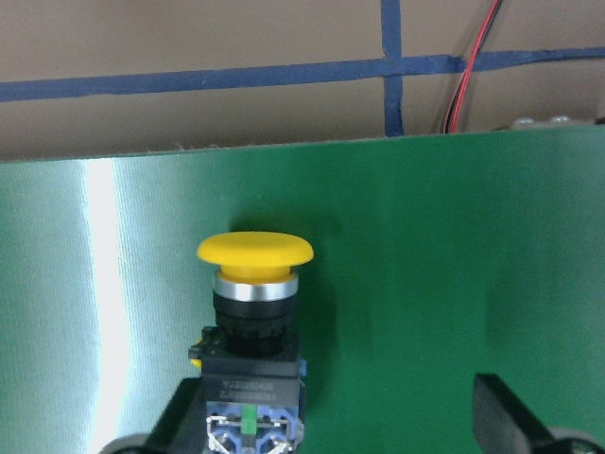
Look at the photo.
Operator: How far is the yellow mushroom-capped push-button switch seen at x=253, y=284 from my fingertips?
Robot: 0.050 metres
